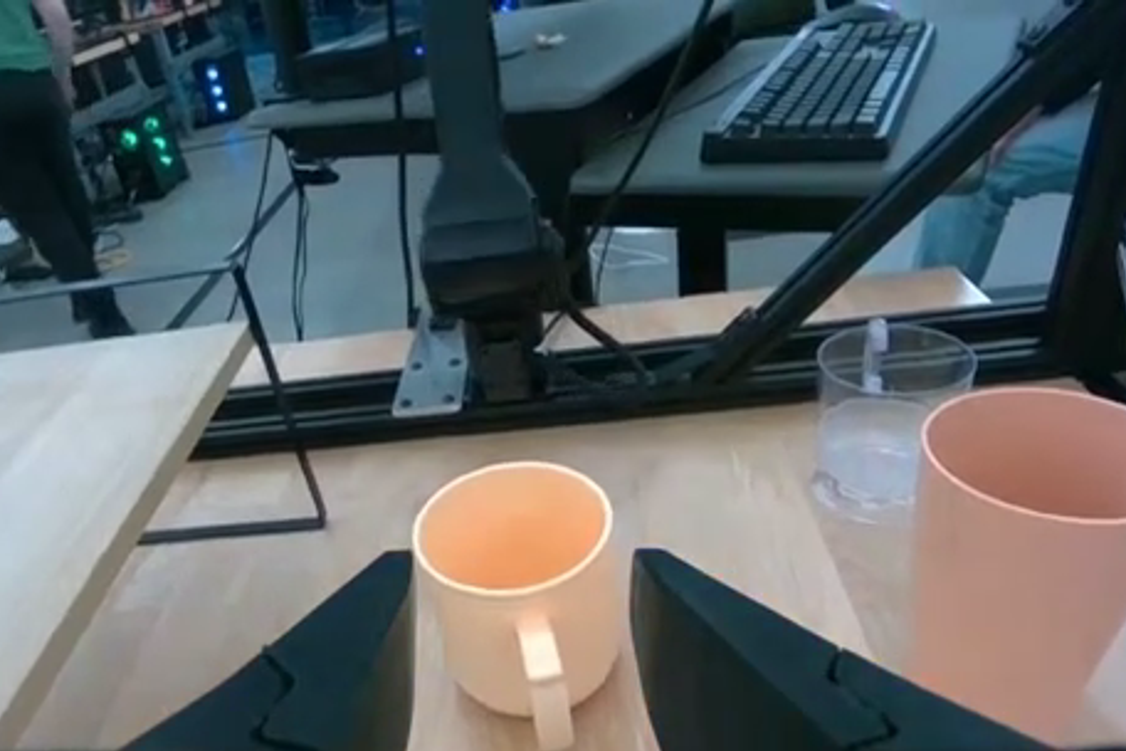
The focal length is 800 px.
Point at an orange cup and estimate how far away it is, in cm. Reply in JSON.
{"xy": [1058, 478], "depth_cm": 29.1}
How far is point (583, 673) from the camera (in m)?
0.349
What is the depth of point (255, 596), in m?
0.471
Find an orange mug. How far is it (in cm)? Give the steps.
Location: (514, 559)
Edge pixels: (501, 466), (545, 749)
Size in the image = √((545 - 501)² + (749 - 466)²) = 286 px
Physical size ≈ 12.6 cm
Depth = focal length · physical size / size in the image = 800 · 12.6 / 286 = 35.2 cm
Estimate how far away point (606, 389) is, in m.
0.551
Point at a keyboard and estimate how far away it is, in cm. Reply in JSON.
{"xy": [818, 109], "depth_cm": 71.9}
